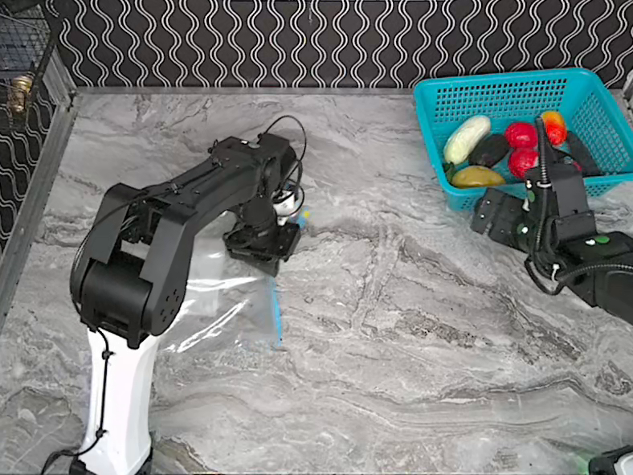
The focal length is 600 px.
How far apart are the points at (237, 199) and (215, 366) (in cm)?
31.2
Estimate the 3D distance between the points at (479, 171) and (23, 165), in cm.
84.1
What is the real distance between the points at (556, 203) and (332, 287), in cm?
40.1
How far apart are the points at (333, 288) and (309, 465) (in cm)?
25.9
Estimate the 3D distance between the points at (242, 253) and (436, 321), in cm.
31.7
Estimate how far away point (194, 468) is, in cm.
79.8
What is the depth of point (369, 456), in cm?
80.7
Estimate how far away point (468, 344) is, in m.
0.91
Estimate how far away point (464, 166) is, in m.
1.07
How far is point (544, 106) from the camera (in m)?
1.16
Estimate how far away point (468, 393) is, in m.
0.86
